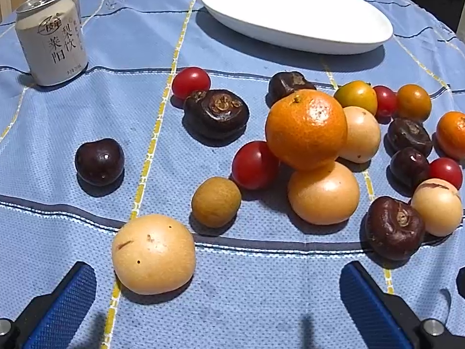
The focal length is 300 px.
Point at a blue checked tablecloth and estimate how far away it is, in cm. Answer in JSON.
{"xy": [221, 323], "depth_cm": 14.0}
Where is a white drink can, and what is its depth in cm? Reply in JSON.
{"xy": [51, 40], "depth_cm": 22.4}
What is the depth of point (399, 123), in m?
0.205
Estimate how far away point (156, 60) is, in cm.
28.4
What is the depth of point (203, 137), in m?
0.219
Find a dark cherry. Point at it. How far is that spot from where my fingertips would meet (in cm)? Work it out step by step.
Where the fingertips would meet: at (216, 259), depth ≈ 13.1 cm
Dark cherry: at (99, 160), depth ≈ 17.4 cm
Forward = object depth − fingertip depth = 17.4 − 13.1 = 4.3 cm
Right of the fingertips ≈ -7.3 cm
Down from the fingertips ≈ -4.9 cm
Total distance = √(forward² + right² + down²) = √(4.3² + (-7.3)² + (-4.9)²) = 9.8 cm
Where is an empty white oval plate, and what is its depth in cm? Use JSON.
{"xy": [294, 11], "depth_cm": 37.1}
